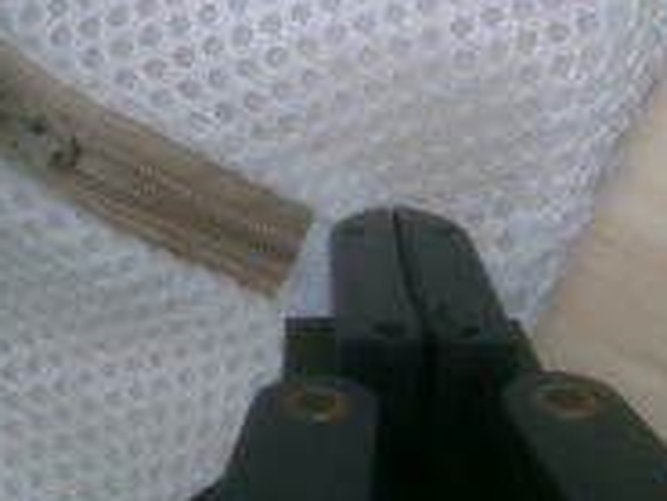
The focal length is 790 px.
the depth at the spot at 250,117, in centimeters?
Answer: about 11.1 cm
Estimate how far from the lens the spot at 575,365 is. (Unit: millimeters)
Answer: about 111 mm
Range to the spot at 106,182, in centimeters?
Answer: about 11.1 cm
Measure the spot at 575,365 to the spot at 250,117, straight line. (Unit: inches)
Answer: about 2.3 in
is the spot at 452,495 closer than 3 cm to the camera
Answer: no
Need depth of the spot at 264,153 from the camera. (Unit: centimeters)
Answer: about 11.1 cm
